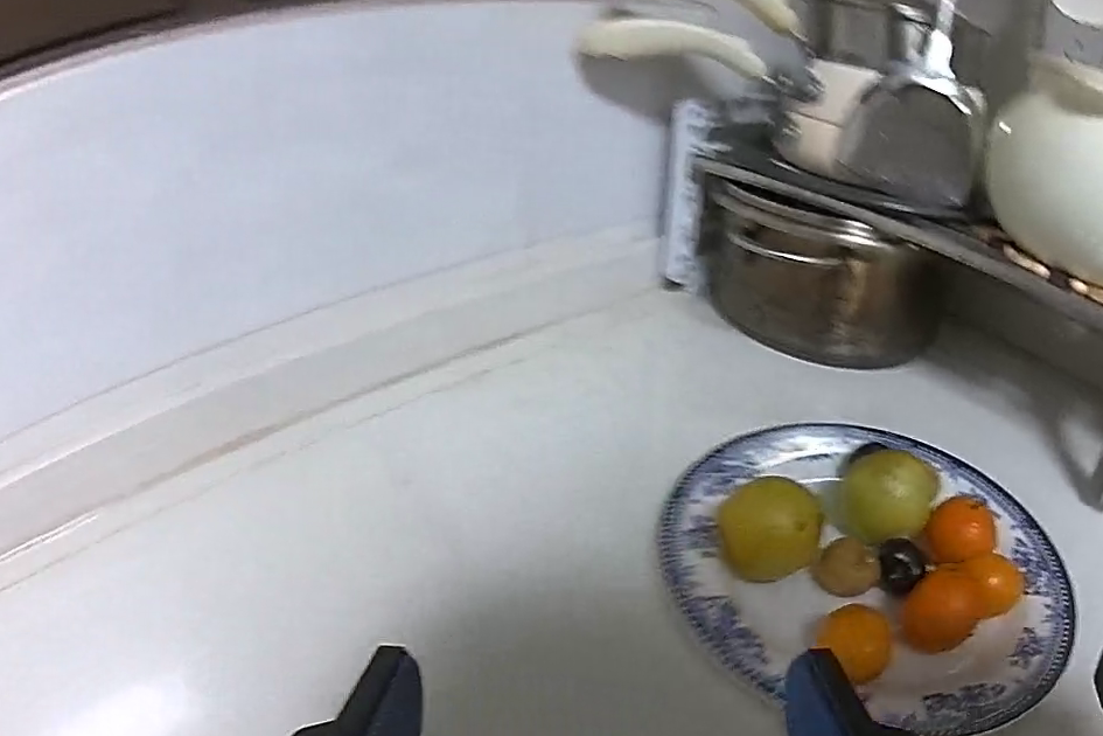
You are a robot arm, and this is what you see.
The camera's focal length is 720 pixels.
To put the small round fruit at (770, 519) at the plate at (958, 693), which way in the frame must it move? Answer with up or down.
down
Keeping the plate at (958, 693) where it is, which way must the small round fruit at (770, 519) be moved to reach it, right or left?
right
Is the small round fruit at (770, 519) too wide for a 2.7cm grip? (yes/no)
yes
